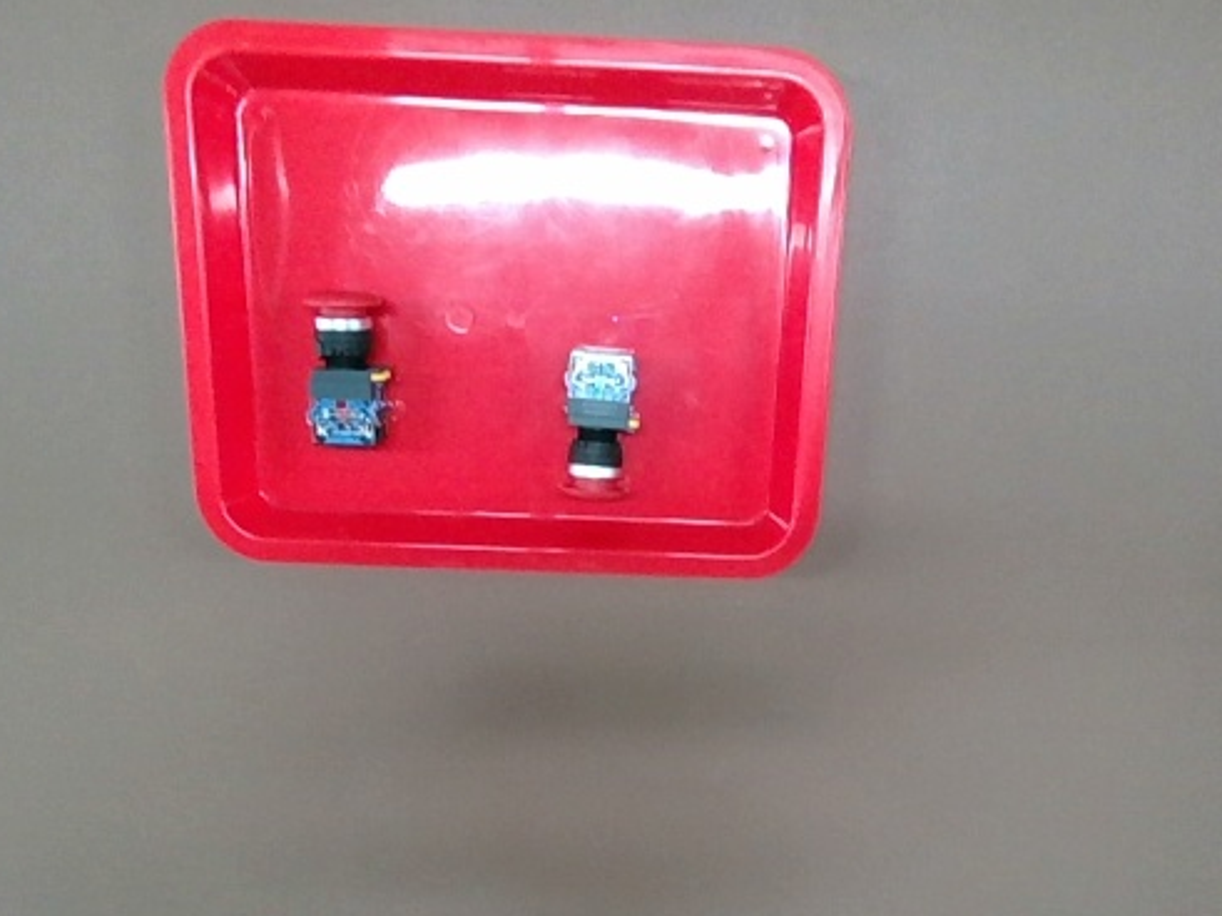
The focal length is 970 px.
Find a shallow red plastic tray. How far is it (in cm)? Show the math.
Pixel: (536, 197)
Edges: (180, 288), (832, 311)
Apparent size = sqrt((832 - 180)^2 + (311 - 288)^2) = 652 px
Physical size: about 33.0 cm
Depth = focal length * physical size / apparent size = 970 * 33.0 / 652 = 49.1 cm
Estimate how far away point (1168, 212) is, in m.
0.512
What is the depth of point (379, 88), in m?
0.481
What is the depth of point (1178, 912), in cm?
62.4
